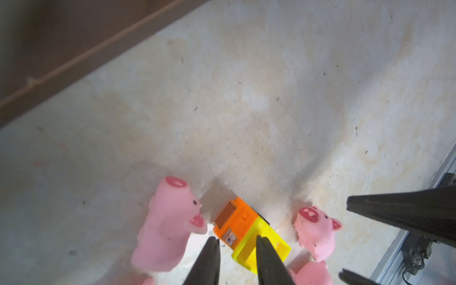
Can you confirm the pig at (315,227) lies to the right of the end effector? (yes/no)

Yes

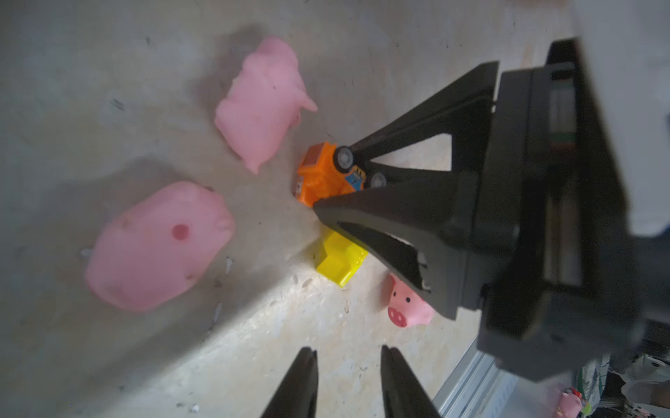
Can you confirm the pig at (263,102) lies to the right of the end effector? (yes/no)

No

